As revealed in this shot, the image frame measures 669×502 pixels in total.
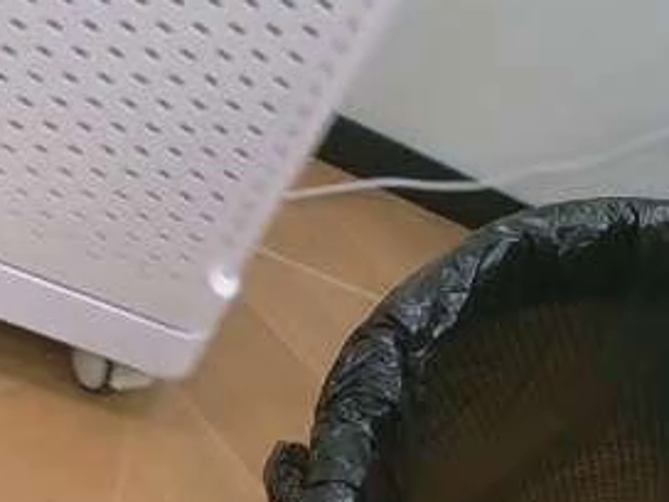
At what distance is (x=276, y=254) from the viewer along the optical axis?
0.934 meters

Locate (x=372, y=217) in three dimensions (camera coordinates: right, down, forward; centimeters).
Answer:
(4.0, -3.5, 109.2)

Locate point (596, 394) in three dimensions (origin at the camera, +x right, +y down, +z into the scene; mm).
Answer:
(68, 38, 257)

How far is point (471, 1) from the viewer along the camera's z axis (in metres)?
1.041

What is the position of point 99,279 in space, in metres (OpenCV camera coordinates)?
(-0.143, 0.018, 0.584)

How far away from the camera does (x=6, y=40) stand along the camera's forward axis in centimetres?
49.6

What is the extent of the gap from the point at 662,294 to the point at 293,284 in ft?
2.206

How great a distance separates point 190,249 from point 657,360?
36.3 cm

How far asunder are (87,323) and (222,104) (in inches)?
6.86

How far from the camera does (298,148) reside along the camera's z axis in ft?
1.829

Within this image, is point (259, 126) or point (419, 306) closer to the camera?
point (419, 306)

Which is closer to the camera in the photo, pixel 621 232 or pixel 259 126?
pixel 621 232

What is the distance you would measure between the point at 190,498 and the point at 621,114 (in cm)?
70.8

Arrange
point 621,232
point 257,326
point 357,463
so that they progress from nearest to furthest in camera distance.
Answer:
point 357,463 → point 621,232 → point 257,326

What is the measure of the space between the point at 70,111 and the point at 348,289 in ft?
1.544

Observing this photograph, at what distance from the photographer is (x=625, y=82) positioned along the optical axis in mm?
1099

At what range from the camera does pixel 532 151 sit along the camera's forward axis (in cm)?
114.2

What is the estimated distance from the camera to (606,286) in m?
0.243

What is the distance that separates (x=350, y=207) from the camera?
1085 mm

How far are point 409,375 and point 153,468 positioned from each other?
476 mm

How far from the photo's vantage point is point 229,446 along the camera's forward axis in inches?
27.57

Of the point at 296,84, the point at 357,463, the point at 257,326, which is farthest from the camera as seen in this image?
the point at 257,326

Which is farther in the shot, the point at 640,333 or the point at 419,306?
the point at 640,333
